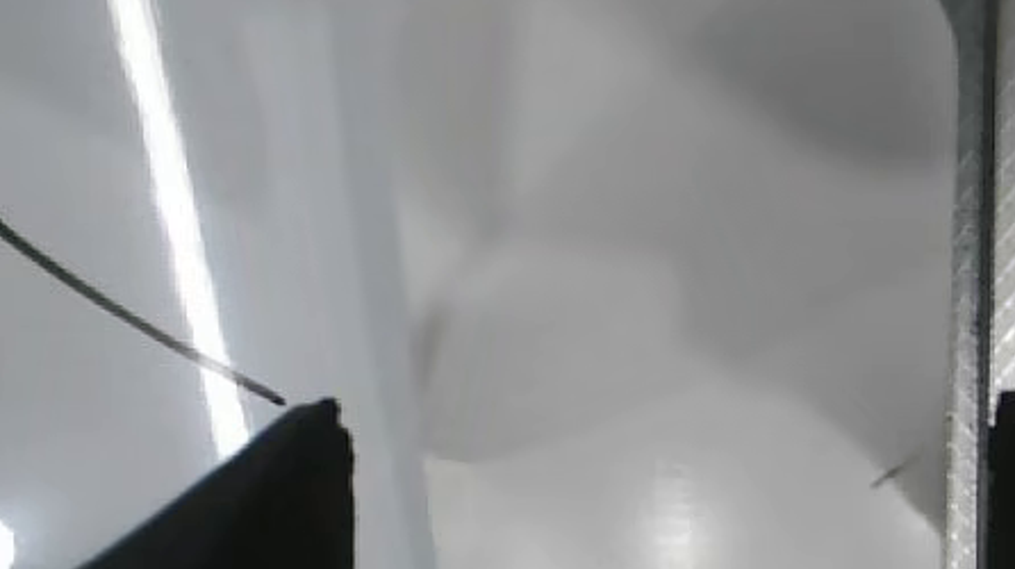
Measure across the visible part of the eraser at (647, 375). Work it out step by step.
Actual span ≈ 5.8 cm
Opposite edges: (424, 375), (943, 375)
Span in pixels = 943 - 424 = 519 px
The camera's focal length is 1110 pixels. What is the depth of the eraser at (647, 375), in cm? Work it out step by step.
Depth = focal length × actual span / span in pixels = 1110 × 5.8 / 519 = 12.4 cm
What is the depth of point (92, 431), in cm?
17.8
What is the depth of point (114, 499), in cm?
18.2
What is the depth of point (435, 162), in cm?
12.2
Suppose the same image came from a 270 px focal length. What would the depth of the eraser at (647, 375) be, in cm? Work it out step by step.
Depth = focal length × actual span / span in pixels = 270 × 5.8 / 519 = 3.0 cm
